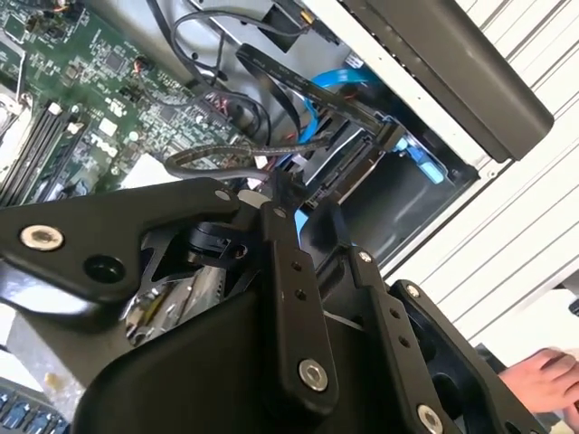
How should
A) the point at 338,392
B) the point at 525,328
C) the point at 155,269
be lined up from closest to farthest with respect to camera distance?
1. the point at 338,392
2. the point at 155,269
3. the point at 525,328

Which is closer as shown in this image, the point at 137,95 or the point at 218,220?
the point at 218,220

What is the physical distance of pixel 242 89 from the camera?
1.050 feet

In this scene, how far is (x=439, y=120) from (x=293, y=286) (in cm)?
13.9

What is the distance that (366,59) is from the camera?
171 millimetres

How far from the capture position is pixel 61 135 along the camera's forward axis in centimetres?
30.9

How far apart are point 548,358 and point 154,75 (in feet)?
2.388

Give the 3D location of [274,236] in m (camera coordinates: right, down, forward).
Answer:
(-0.004, 0.006, 0.104)

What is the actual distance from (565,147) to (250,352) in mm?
415

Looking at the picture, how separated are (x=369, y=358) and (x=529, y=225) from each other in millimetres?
394

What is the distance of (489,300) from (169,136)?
0.413 meters

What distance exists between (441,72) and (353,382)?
6.06 inches

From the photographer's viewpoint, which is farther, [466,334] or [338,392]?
[466,334]

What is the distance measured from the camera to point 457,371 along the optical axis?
0.097 metres

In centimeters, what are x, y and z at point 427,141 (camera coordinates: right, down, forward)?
(7.8, -4.1, 19.9)

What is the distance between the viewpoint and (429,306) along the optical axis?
0.380 feet

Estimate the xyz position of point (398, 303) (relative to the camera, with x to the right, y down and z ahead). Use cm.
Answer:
(3.1, 2.5, 10.2)

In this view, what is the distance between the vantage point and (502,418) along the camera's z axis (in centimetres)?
8.1

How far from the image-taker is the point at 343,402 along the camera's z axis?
7.1cm

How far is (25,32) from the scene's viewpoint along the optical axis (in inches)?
11.69

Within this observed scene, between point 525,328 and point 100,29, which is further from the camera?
point 525,328

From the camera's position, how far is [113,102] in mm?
320

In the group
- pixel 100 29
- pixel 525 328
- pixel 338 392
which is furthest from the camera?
pixel 525 328
